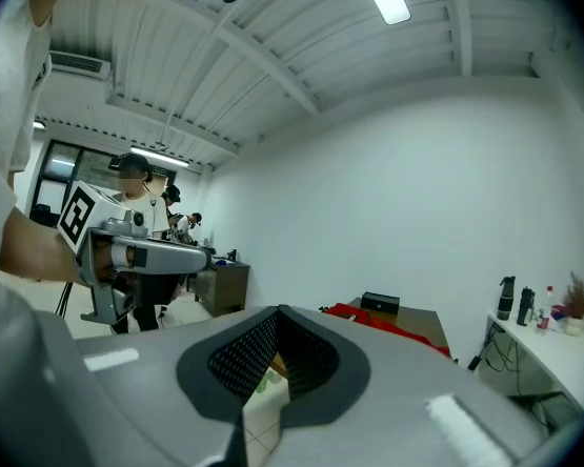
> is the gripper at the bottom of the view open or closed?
it looks open
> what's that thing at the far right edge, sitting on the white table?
it looks like a plant with reddish-brown leaves in a pot.
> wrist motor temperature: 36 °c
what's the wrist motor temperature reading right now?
36 °c
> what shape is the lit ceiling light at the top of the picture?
a rectangle
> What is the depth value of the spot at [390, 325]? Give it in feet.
1.6
